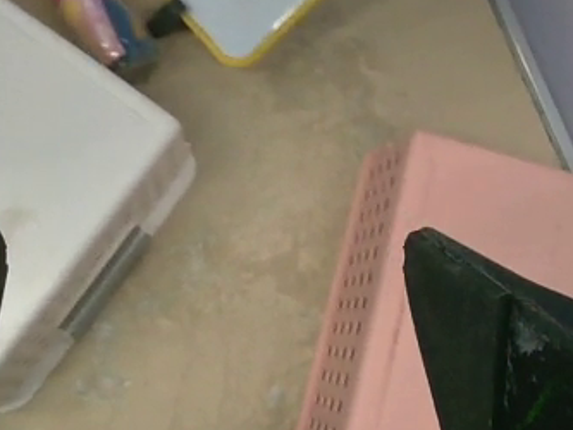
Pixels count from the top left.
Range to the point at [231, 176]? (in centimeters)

46.1 centimeters

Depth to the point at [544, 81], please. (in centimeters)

55.6 centimeters

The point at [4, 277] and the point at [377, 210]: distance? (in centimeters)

29.7 centimeters

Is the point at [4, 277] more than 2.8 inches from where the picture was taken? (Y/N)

Y

